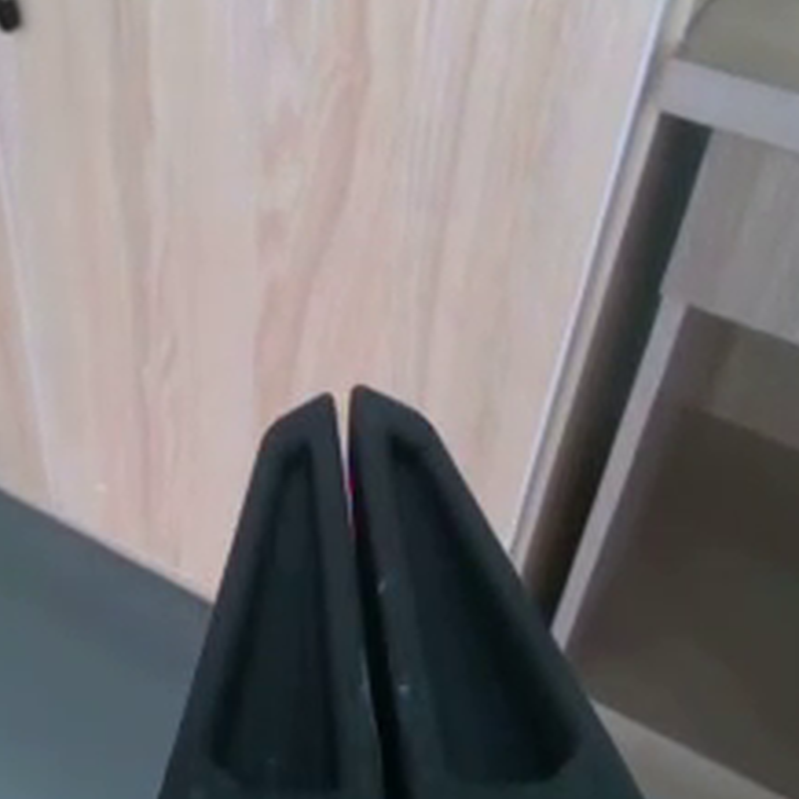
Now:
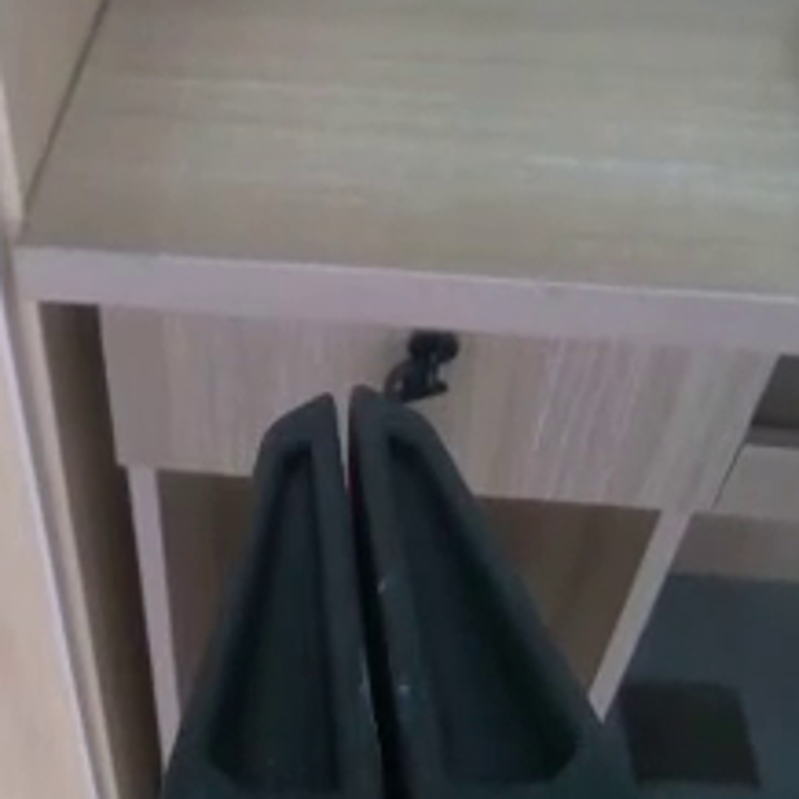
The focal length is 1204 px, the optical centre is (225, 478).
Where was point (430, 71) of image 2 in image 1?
out of view
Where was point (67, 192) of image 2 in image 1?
[723, 34]
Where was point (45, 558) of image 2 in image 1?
[559, 361]
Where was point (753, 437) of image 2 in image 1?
out of view
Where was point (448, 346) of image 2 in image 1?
out of view
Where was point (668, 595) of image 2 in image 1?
out of view
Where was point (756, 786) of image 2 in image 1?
out of view
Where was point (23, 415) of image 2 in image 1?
[605, 217]
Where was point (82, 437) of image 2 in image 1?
[631, 266]
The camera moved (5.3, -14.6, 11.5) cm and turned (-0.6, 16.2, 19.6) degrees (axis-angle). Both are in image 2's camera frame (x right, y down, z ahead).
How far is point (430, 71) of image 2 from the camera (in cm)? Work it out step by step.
Same point in image 1: out of view, so can't triangulate
Depth by eye ≈ 56.4 cm
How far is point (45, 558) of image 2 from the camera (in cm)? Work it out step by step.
Same point in image 1: (559, 361)
Lens distortion: small
Without the rotation = (559, 361) rotated by (0.6, -16.2, -19.6) degrees = (159, 307)
Parallax in y = 307 − 558 = -251 px
Pixels from centre = 307 − 478 = -171 px
Depth = (focal length × move down − pixels from centre × move ahead) / parallax = (1204 × (-14.6) − (-171) × 11.5) / (-251) = (-17578.4 − (-1966.5)) / (-251) = -15611.9 / (-251) = 62.2 cm
